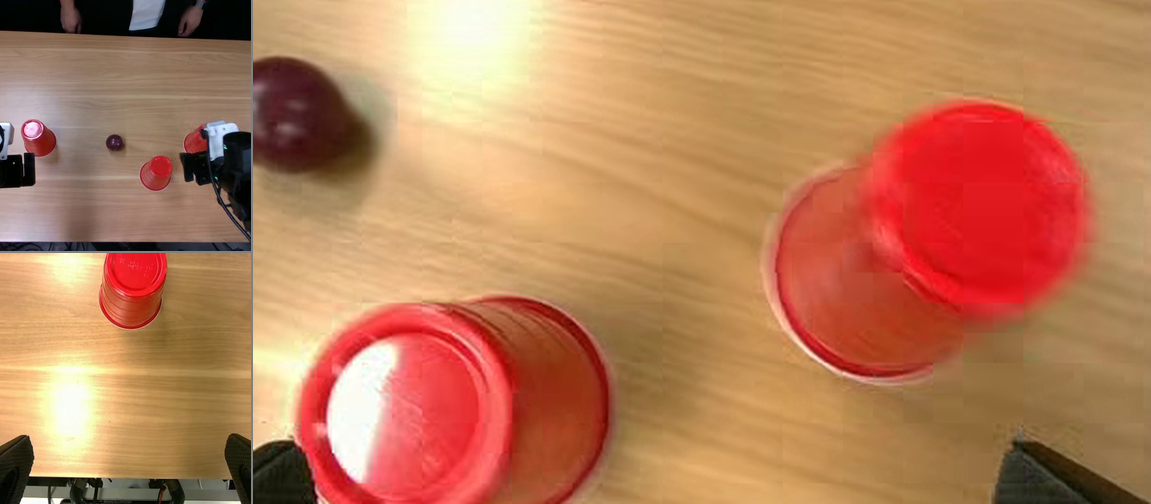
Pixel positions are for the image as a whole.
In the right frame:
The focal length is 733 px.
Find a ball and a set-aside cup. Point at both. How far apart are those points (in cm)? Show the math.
Ball: pixel (284, 111), depth ~ 30.1 cm
Set-aside cup: pixel (447, 410), depth ~ 19.8 cm
Gap across the image ~ 13.7 cm
Depth gap = 30.1 - 19.8 = 10.3 cm
Straight-line distance = sqrt(gap across the image**2 + depth gap**2) = sqrt(13.7**2 + 10.3**2) = 17.1 cm
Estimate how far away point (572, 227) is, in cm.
32.8
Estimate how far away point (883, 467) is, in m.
0.299
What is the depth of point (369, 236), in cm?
33.1
